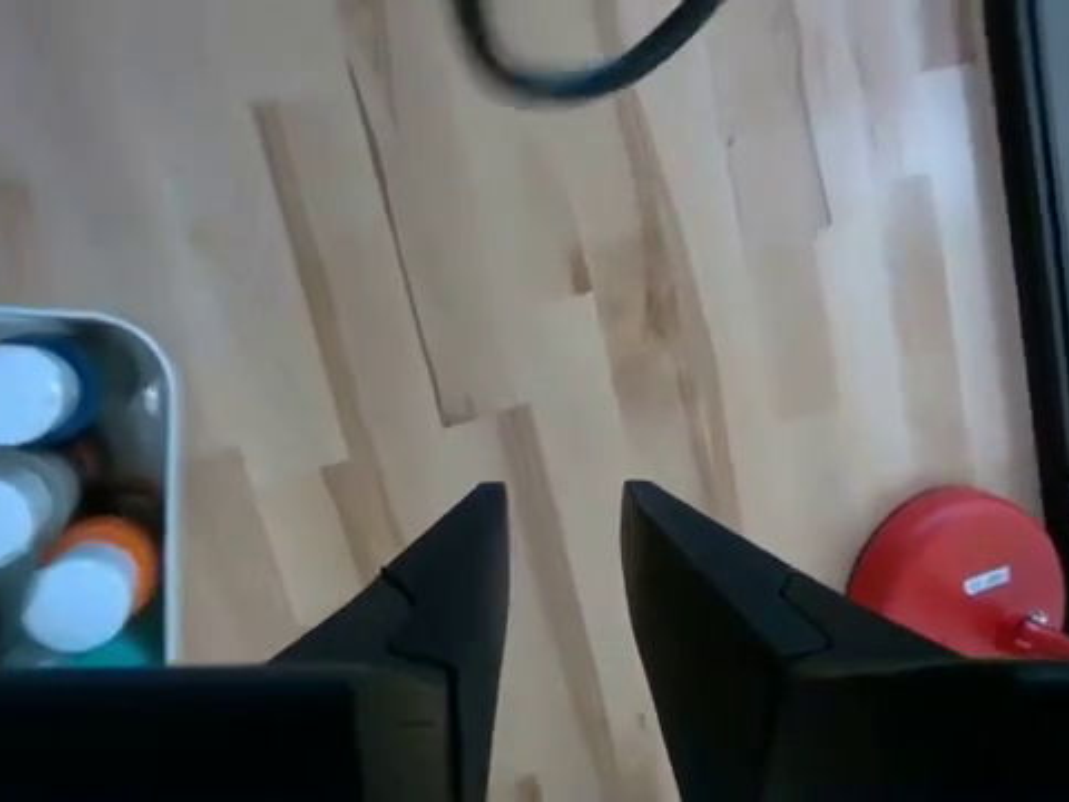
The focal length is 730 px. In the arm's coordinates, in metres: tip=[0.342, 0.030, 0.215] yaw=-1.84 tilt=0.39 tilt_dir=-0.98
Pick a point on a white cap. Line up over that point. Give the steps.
White cap: pixel (12, 386)
Where the gripper would land: (405, 403)
Gap right in the picture ≈ -0.119 m
Gap up in the picture ≈ 0.015 m
Picture right, in the arm's axes = (cos(yaw), sin(yaw)) = (cos(-1.84), sin(-1.84)) = (-0.266, -0.964)
Picture up, in the arm's axes = (-sin(yaw), cos(yaw)) = (0.964, -0.266)
Move = gap right * picture right + gap up * picture up = -0.119 * (-0.266, -0.964) + 0.015 * (0.964, -0.266) = (0.046, 0.111) m
Goal = tip + move = (0.342, 0.030) + (0.046, 0.111) = (0.388, 0.141) m
Length of the move = sqrt(0.046^2 + 0.111^2) = 0.120 m
Lined up already (within 0.02 m)? 0.120 >= 0.02, so no
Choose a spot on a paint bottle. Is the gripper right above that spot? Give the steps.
Paint bottle: pixel (3, 504)
Where the gripper would land: (405, 403)
Gap right in the picture ≈ -0.123 m
Gap up in the picture ≈ -0.017 m
Picture right, in the arm's axes = (cos(yaw), sin(yaw)) = (cos(-1.84), sin(-1.84)) = (-0.266, -0.964)
Picture up, in the arm's axes = (-sin(yaw), cos(yaw)) = (0.964, -0.266)
Move = gap right * picture right + gap up * picture up = -0.123 * (-0.266, -0.964) + (-0.017) * (0.964, -0.266) = (0.016, 0.123) m
Goal = tip + move = (0.342, 0.030) + (0.016, 0.123) = (0.358, 0.153) m
Length of the move = sqrt(0.016^2 + 0.123^2) = 0.124 m
Lined up (within 0.02 m)? 0.124 >= 0.02, so no
